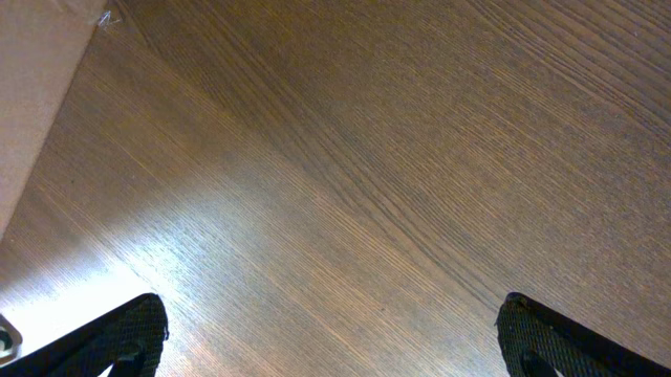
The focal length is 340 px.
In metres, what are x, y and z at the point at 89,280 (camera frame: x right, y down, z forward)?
(-0.269, 0.098, 0.365)

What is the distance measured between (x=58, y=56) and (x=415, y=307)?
1.337 ft

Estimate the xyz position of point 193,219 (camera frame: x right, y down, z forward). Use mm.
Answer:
(-136, 28, 321)

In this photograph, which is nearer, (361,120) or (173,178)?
(361,120)

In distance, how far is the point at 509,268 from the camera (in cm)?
25.7

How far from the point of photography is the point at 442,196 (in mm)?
262

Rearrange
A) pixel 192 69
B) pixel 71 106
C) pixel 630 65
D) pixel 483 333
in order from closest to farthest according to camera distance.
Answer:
pixel 630 65, pixel 483 333, pixel 192 69, pixel 71 106

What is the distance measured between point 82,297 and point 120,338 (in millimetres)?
386

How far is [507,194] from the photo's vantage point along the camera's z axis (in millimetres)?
251

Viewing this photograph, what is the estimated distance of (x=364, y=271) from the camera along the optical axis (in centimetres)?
28.6

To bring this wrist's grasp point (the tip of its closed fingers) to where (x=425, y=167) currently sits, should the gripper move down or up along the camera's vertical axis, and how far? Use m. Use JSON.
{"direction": "up", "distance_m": 0.051}

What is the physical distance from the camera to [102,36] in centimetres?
32.0

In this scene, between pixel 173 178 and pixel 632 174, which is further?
pixel 173 178

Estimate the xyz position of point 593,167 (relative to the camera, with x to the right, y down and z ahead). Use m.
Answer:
(0.179, -0.016, 0.235)

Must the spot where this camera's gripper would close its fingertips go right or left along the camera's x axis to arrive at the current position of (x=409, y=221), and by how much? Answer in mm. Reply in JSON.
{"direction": "right", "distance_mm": 58}

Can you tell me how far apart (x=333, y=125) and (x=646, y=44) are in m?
0.215

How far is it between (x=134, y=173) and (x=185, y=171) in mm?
58

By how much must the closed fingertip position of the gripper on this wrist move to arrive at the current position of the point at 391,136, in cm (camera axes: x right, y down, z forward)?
(4.3, -7.5, 17.1)

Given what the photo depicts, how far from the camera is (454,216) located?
262mm

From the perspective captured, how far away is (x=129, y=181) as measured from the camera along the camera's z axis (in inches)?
13.15

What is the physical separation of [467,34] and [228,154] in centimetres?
21.6

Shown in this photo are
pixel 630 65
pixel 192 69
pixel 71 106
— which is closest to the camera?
pixel 630 65

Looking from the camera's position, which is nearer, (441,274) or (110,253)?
(441,274)

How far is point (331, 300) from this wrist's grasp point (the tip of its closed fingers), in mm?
211

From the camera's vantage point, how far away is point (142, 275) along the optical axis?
0.346 metres

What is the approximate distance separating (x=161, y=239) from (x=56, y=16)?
23.1cm

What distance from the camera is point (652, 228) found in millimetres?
231
